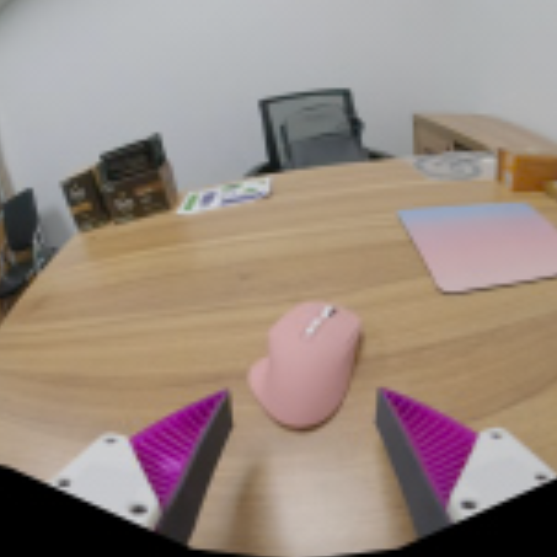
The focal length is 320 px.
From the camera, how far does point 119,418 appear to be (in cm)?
25.2

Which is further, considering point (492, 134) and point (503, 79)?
point (503, 79)

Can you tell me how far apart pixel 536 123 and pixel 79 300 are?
64.46 inches

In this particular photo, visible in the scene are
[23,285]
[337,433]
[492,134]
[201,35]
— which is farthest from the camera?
[23,285]

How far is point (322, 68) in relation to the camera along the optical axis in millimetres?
1457

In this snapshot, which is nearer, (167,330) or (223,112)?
(167,330)

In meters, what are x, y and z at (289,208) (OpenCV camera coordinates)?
(0.019, -0.123, 0.558)

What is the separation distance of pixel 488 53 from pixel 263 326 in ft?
5.79

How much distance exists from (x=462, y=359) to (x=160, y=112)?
189.2 centimetres

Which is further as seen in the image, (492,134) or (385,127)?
(385,127)

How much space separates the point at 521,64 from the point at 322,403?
1.56 metres

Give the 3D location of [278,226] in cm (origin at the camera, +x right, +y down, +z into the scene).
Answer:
(0.0, -8.1, 50.4)

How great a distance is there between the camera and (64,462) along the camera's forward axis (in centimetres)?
20.7

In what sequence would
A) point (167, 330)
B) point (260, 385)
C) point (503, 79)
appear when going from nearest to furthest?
point (260, 385)
point (167, 330)
point (503, 79)

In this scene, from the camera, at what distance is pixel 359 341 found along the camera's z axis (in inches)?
11.22

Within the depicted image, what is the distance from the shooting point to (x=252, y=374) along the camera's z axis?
26.6 centimetres

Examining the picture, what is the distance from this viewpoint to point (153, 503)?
0.217ft

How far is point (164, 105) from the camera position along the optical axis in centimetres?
156.5

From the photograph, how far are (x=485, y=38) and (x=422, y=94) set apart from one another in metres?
0.55

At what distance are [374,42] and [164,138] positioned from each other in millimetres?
1314

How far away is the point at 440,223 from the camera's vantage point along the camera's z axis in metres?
0.42

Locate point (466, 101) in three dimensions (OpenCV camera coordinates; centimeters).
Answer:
(111.6, -106.0, 147.2)

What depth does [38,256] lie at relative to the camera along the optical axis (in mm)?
1690
